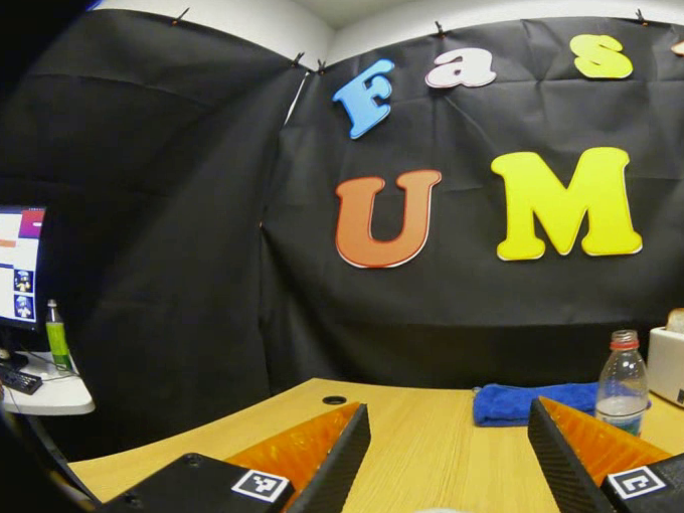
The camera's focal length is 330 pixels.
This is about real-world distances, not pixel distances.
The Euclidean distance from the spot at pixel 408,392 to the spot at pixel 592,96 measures 1.04 m.
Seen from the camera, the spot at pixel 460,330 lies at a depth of 0.68 m.
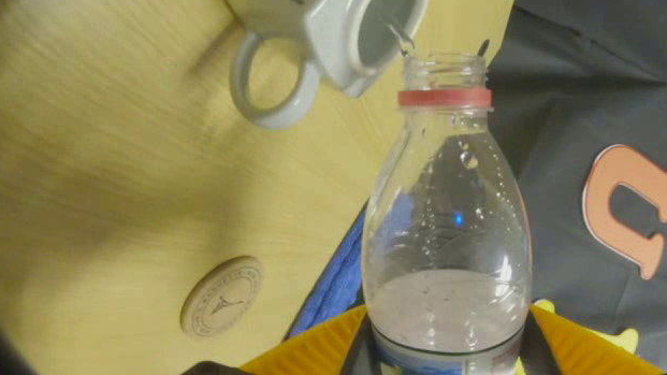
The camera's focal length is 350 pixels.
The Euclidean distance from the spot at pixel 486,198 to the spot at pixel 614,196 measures 0.72 m.
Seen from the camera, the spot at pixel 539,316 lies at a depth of 0.11 m.
